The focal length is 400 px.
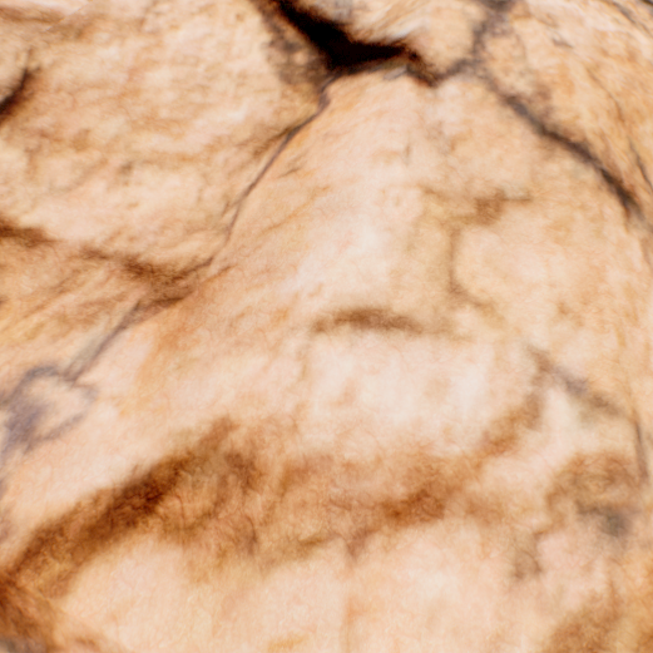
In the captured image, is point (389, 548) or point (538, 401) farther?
point (538, 401)

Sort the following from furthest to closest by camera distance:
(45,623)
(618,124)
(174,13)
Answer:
(174,13) → (618,124) → (45,623)

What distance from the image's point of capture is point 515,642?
158 centimetres

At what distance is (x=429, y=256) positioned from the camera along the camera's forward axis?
7.40ft

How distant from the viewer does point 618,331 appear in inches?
86.5

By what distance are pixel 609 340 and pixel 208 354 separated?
2.26 metres

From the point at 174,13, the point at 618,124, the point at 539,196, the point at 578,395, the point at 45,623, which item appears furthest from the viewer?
the point at 174,13

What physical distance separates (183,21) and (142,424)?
141 inches

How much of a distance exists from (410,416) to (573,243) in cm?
156

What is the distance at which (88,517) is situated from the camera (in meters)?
1.88

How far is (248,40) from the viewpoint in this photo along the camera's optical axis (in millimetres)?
3642

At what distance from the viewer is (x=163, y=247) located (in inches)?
118

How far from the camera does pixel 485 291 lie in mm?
2203

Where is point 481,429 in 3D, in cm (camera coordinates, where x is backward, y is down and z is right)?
(-190, 49, 75)

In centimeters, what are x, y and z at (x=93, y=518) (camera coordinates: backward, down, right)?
(-187, 85, -104)

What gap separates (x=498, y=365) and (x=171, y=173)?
9.07ft

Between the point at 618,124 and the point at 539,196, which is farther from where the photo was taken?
the point at 618,124

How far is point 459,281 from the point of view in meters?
2.21

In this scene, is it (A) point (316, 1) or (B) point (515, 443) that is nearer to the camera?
(B) point (515, 443)

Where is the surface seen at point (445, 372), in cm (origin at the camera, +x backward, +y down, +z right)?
(-199, 23, 60)

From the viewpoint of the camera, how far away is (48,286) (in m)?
2.90

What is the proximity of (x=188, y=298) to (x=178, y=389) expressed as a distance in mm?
666

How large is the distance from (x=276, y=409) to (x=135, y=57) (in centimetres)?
335
